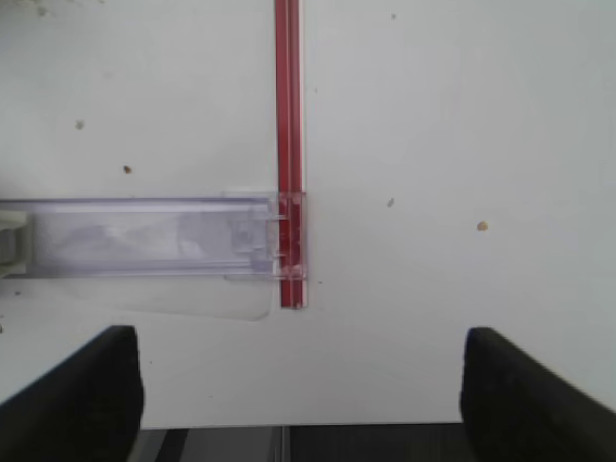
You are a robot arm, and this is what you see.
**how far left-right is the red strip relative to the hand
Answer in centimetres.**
left by 0.5

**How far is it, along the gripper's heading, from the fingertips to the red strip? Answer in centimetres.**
12.9

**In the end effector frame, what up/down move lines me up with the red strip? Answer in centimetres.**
up by 3.4

